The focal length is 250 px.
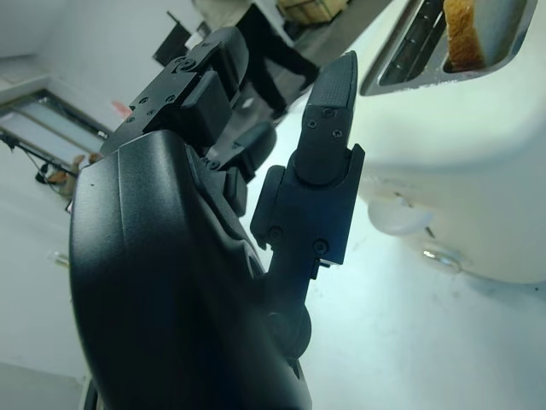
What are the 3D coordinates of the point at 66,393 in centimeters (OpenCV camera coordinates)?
(-121.6, 118.8, 149.6)

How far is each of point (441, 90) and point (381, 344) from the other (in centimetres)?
20.2

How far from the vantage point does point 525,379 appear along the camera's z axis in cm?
15.0

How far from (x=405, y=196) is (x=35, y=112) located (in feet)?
14.508

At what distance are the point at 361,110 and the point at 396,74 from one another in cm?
4.3

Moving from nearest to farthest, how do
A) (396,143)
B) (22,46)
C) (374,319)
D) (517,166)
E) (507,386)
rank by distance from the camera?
(517,166), (396,143), (507,386), (374,319), (22,46)

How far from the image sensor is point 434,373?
185 millimetres

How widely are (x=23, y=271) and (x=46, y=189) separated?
2.913ft

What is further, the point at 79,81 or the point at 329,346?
the point at 79,81

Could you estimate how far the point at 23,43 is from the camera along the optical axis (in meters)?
3.048

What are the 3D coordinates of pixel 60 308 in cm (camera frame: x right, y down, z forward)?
(-147.8, 79.4, 180.1)

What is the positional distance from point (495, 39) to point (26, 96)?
4.675 metres

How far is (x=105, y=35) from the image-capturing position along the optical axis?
10.092 feet

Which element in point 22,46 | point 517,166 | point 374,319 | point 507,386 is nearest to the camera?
point 517,166

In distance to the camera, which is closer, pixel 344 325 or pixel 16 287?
pixel 344 325

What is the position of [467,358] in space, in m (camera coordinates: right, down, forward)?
(0.143, 0.114, 0.176)

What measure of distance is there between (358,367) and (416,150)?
0.651 feet

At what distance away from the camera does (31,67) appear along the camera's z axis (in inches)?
131.67

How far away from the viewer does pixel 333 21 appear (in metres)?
2.158

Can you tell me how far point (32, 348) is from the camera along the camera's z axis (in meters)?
1.534

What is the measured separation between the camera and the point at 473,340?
0.587 ft

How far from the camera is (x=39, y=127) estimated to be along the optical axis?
3061 millimetres

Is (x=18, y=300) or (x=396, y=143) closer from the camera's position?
(x=396, y=143)
